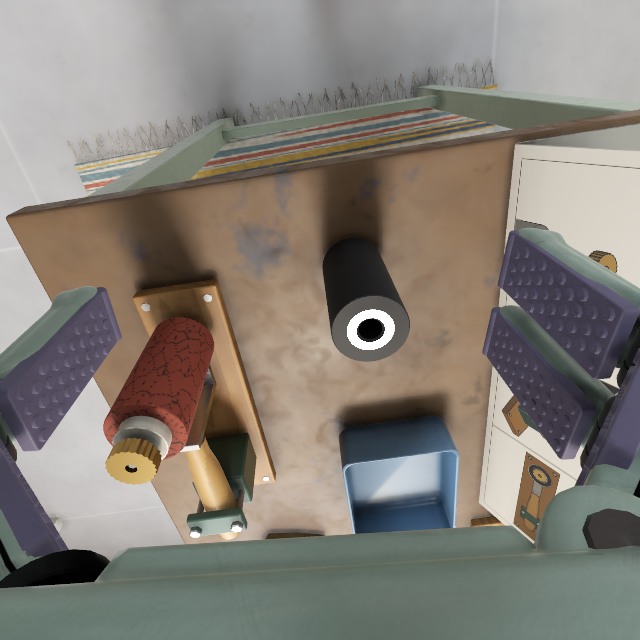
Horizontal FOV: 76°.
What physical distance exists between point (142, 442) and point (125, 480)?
0.084 ft

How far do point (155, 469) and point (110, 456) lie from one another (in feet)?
0.082

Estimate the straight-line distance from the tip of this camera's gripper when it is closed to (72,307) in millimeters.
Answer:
66

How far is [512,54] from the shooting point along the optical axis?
989mm

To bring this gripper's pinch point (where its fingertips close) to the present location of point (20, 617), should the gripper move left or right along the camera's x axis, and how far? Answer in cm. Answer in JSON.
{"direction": "left", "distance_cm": 2.0}

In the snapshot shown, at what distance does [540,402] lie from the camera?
0.360 feet

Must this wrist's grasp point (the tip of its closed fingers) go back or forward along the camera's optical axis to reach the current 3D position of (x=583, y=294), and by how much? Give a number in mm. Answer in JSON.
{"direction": "back", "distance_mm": 40}

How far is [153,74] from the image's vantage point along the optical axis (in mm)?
974

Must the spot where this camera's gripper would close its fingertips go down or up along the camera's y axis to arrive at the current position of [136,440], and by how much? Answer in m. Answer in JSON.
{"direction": "down", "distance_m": 0.073}

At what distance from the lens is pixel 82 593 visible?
0.035 metres

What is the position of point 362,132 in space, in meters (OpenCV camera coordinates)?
(0.110, -0.486, 1.059)

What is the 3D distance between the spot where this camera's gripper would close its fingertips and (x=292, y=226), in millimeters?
204

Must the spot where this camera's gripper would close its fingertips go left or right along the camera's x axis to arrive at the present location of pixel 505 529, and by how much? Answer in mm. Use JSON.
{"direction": "right", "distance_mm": 24}

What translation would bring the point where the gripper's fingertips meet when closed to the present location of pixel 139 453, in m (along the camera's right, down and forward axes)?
(-0.095, 0.079, 0.095)

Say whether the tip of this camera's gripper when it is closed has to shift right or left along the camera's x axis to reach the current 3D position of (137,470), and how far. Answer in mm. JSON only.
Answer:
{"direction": "left", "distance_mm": 99}

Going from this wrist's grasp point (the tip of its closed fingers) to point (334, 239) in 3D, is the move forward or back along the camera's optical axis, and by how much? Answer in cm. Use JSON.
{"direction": "forward", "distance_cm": 19.9}

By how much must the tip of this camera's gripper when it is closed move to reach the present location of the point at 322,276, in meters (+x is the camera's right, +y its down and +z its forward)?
(0.006, -0.032, 0.215)

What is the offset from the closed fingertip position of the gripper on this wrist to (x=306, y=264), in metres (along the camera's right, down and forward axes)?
(-0.007, -0.041, 0.209)

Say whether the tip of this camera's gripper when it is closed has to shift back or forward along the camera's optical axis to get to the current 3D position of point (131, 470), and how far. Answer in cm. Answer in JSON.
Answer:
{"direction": "forward", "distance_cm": 10.3}

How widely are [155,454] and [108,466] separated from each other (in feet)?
0.083
